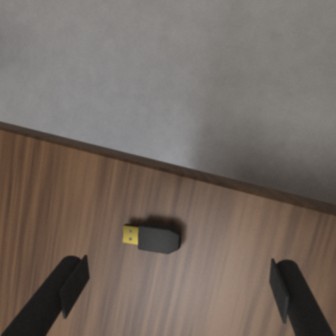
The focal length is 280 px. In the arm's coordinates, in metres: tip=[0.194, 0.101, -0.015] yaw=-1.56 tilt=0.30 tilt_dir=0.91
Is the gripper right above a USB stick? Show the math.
USB stick: pixel (152, 237)
Going straight down, the gripper lands at: (204, 232)
Gap right in the picture ≈ -0.032 m
Gap up in the picture ≈ -0.003 m
Picture right, in the arm's axes = (cos(yaw), sin(yaw)) = (cos(-1.56), sin(-1.56)) = (0.011, -1.000)
Picture up, in the arm's axes = (-sin(yaw), cos(yaw)) = (1.000, 0.011)
Move = gap right × picture right + gap up × picture up = -0.032 × (0.011, -1.000) + (-0.003) × (1.000, 0.011) = (-0.003, 0.032) m
Target = tip + move = (0.194, 0.101) + (-0.003, 0.032) = (0.191, 0.133) m
Length of the move = √((-0.003)² + 0.032²) = 0.032 m
Lined up (within 0.02 m)? 0.032 ≥ 0.02, so no
